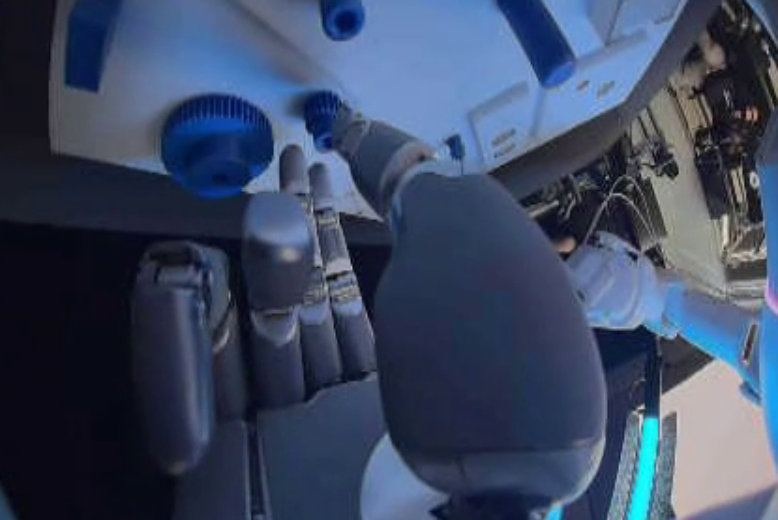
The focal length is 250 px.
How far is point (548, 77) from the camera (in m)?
0.083
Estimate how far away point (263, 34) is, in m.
0.084
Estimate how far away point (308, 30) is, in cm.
8.7
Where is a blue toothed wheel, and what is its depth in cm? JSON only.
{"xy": [216, 143], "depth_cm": 10.3}
